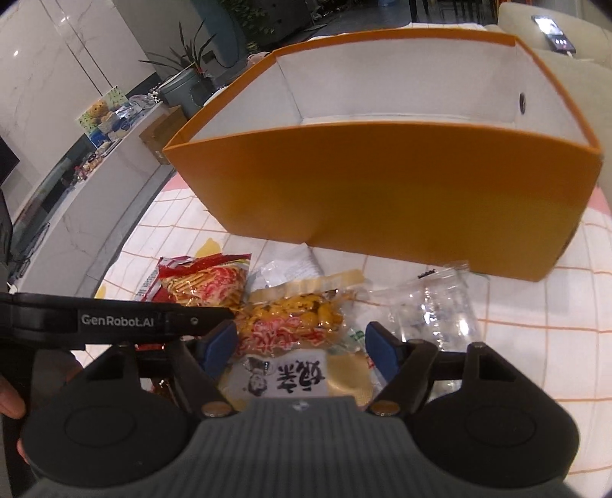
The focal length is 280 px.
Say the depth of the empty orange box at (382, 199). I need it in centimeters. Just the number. 15.8
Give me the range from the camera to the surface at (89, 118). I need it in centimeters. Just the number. 120.9
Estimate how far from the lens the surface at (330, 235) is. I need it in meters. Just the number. 0.214
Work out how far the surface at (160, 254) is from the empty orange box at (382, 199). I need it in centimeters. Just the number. 26.5
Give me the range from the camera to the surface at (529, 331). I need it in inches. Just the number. 5.5
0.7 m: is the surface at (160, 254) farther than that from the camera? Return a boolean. False
